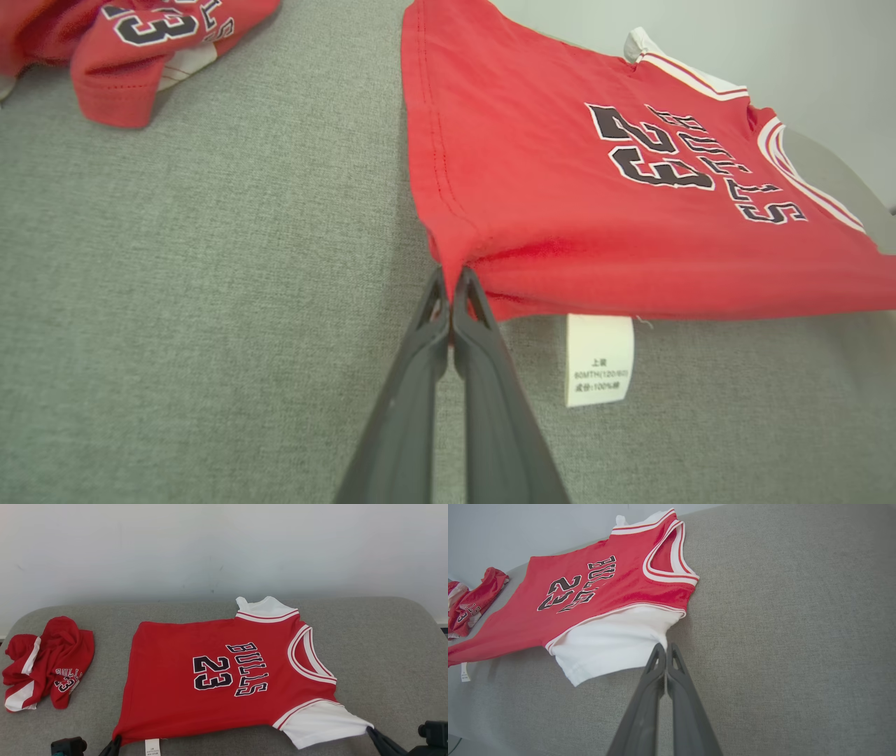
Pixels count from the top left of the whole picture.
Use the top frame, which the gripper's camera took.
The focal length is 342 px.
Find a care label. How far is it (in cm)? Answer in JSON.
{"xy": [600, 359], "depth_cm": 11.8}
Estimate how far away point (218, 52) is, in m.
0.178
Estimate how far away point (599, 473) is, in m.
0.139
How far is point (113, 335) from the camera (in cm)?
11.5
